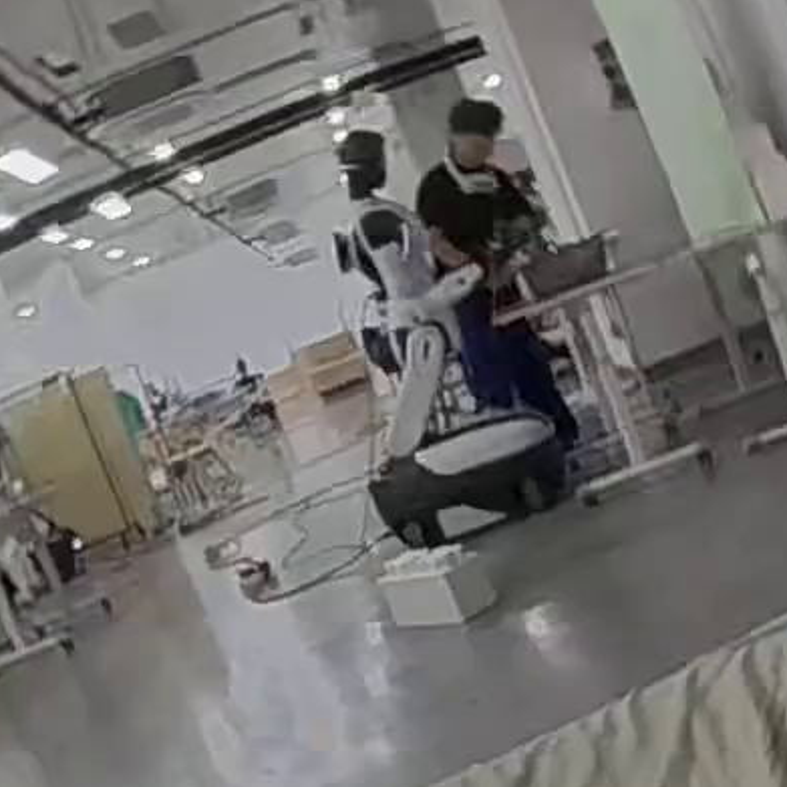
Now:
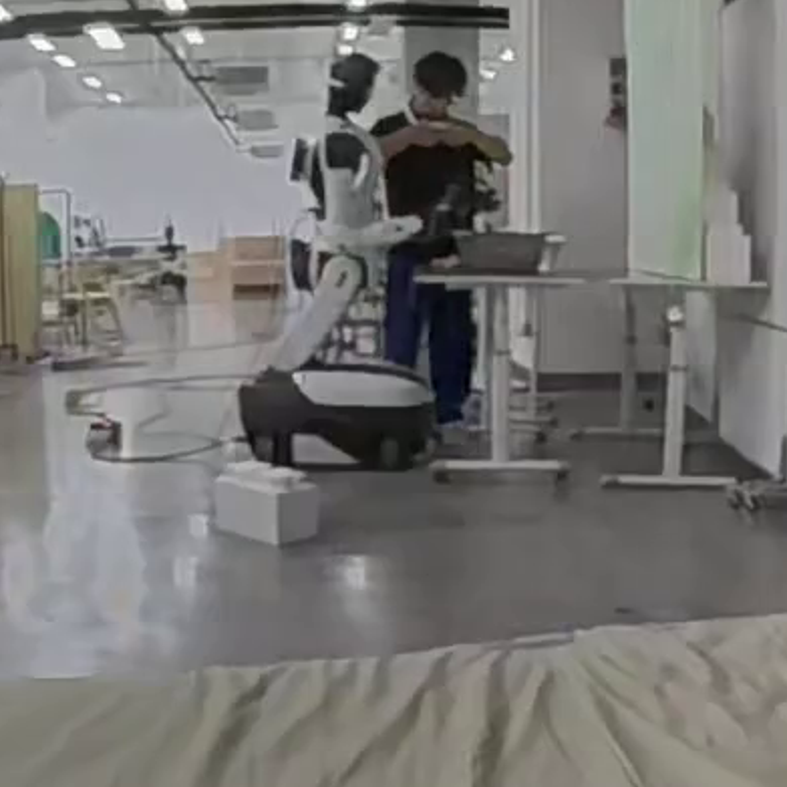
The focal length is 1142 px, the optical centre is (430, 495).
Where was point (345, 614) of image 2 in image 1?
[549, 668]
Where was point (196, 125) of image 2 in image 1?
[227, 258]
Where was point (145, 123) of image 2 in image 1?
[180, 273]
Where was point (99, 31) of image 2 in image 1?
[104, 203]
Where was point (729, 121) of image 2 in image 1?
[731, 60]
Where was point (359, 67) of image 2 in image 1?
[364, 145]
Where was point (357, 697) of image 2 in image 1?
[626, 746]
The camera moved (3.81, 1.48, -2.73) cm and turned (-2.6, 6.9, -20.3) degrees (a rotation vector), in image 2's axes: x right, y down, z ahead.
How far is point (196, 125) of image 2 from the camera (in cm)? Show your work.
Same point in image 1: (227, 258)
Lens distortion: too large to triangulate
Estimated depth ≈ 688.0 cm
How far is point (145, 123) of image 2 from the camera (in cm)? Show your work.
Same point in image 1: (180, 273)
Lens distortion: too large to triangulate
Estimated depth ≈ 685.9 cm
